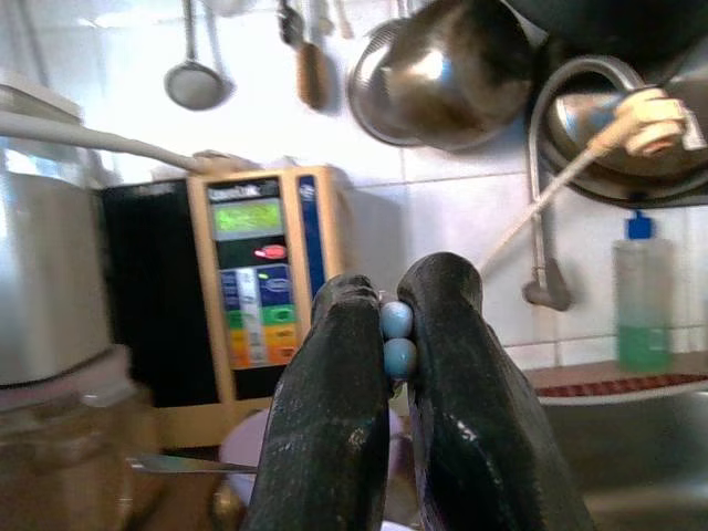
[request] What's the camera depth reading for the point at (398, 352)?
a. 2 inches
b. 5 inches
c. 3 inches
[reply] c
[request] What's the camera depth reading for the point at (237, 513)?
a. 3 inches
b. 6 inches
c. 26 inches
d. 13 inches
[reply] d
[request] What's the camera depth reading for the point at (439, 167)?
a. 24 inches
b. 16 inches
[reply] a
